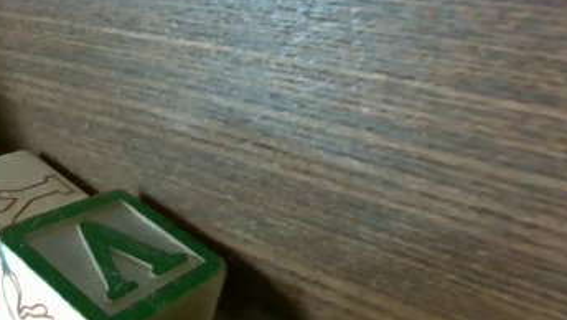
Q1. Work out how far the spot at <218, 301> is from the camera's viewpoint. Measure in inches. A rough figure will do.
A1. roughly 4 inches

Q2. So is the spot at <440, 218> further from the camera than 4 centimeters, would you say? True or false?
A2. true

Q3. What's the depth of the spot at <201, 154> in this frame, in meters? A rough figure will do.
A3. roughly 0.10 meters

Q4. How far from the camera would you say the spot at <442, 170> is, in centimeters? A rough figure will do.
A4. roughly 8 centimeters

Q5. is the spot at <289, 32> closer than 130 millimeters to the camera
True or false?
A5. true

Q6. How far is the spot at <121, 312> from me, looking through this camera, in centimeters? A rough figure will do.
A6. roughly 8 centimeters

